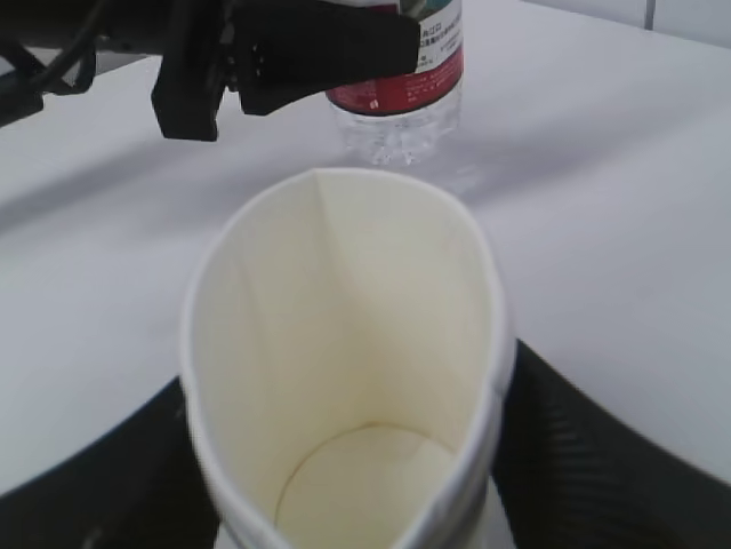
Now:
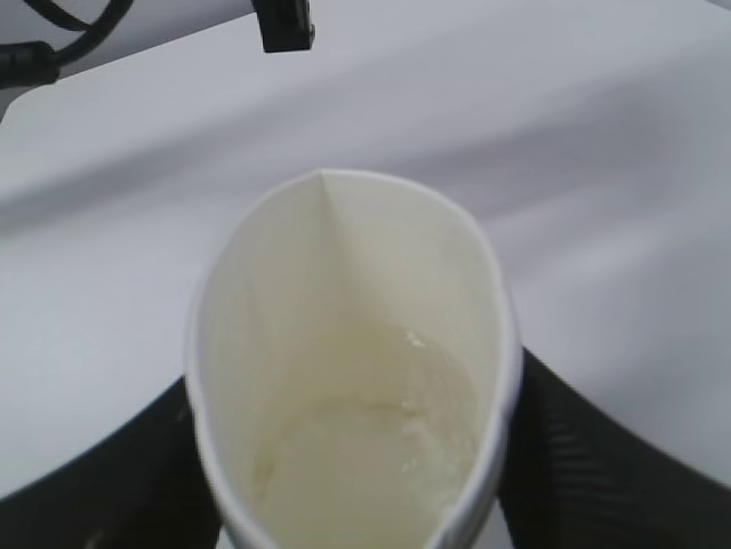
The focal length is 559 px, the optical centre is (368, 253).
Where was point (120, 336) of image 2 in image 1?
[51, 324]
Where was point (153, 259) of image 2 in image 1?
[81, 253]
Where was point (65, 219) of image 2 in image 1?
out of view
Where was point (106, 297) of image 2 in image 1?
[33, 293]
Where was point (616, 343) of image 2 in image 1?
[534, 250]
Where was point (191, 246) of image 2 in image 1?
[120, 237]
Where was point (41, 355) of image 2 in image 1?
out of view
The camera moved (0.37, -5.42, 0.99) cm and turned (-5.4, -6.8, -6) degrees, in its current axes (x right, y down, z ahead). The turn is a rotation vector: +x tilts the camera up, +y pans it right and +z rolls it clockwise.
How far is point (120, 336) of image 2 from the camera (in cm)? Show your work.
Same point in image 1: (51, 324)
Lens distortion: small
With the camera's turn undone = (51, 324) rotated by (5.4, 6.8, 6) degrees = (132, 240)
Parallax in y = 240 − 336 = -96 px
Pixels from centre = 240 − 253 = -13 px
Depth = (focal length × move down − pixels from centre × move ahead) / parallax = (559 × (-5.42) − (-13) × 0.99) / (-96) = (-3029.78 − (-12.87)) / (-96) = -3016.91 / (-96) = 31.4 cm
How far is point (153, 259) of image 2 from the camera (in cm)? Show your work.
Same point in image 1: (81, 253)
Lens distortion: small
With the camera's turn undone = (81, 253) rotated by (5.4, 6.8, 6) degrees = (163, 176)
Parallax in y = 176 − 259 = -83 px
Pixels from centre = 176 − 253 = -77 px
Depth = (focal length × move down − pixels from centre × move ahead) / parallax = (559 × (-5.42) − (-77) × 0.99) / (-83) = (-3029.78 − (-76.23)) / (-83) = -2953.55 / (-83) = 35.6 cm
